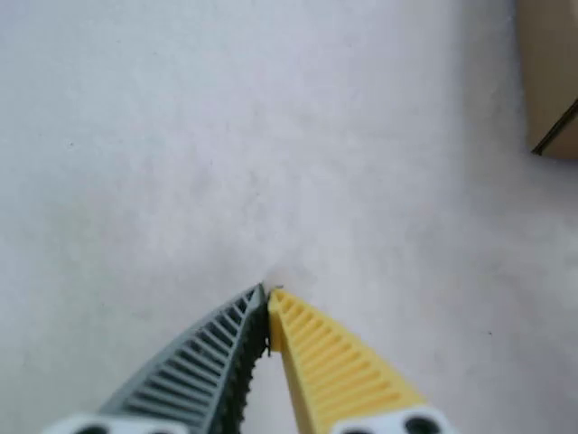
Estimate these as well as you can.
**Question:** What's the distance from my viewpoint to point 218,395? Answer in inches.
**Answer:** 3.4 inches.

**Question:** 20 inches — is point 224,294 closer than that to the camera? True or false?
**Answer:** True.

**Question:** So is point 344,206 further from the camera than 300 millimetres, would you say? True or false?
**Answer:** False.

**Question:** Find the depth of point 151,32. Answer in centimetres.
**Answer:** 23.7 centimetres.

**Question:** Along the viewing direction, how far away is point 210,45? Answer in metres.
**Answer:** 0.228 metres.

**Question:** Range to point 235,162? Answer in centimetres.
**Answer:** 19.7 centimetres.

